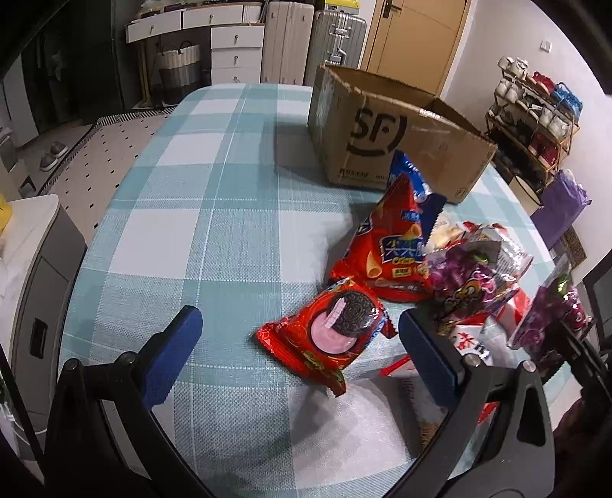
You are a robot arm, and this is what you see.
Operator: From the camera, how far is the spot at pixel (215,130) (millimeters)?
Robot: 296
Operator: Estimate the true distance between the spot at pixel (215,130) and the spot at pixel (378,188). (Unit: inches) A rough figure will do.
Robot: 9
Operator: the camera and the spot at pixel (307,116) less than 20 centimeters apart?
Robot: no
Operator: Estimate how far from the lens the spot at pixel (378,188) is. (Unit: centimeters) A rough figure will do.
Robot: 25
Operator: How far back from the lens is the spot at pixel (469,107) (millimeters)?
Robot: 1550
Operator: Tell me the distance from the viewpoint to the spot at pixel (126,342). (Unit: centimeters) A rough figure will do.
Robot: 12
